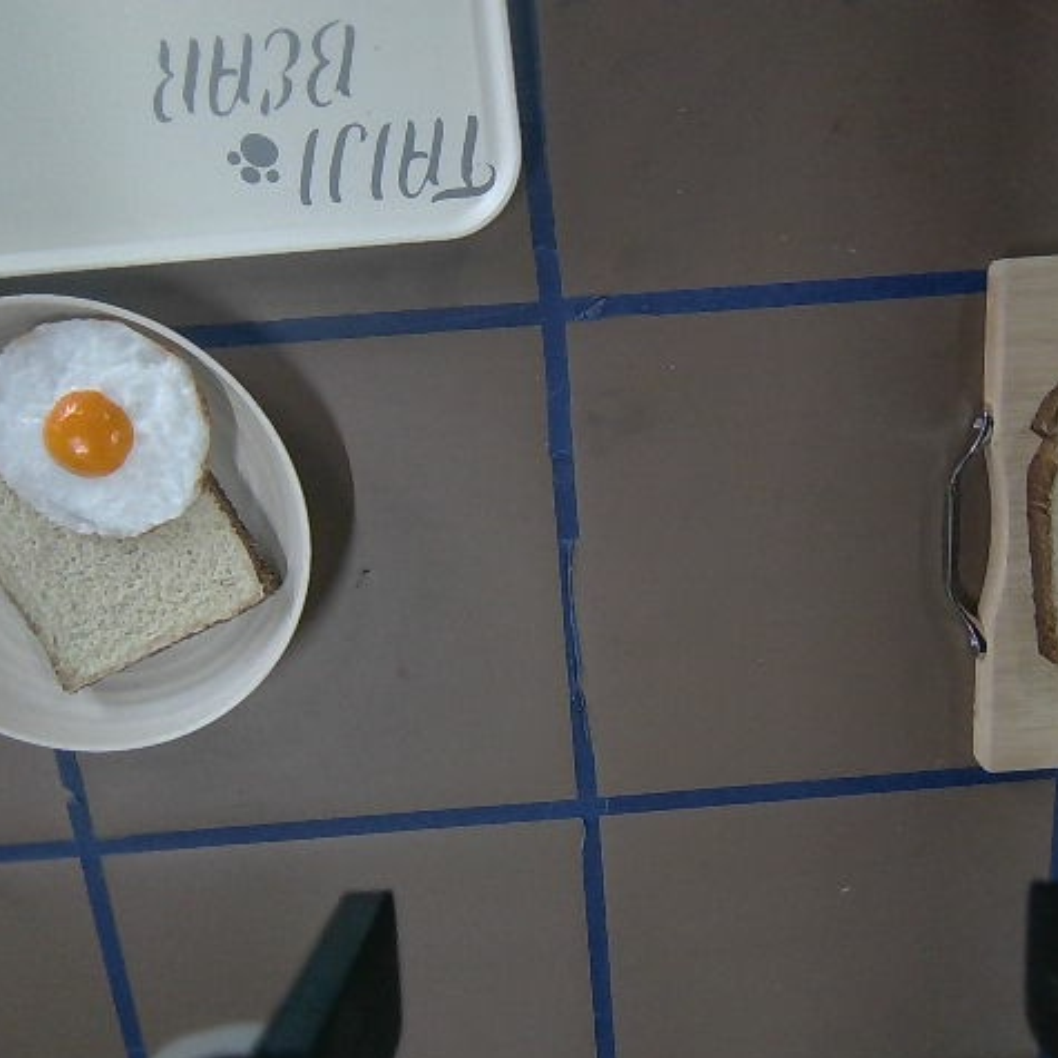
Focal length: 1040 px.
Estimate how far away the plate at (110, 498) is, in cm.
46.2
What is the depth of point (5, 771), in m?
0.494
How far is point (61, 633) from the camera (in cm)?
45.6
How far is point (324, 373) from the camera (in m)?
0.449
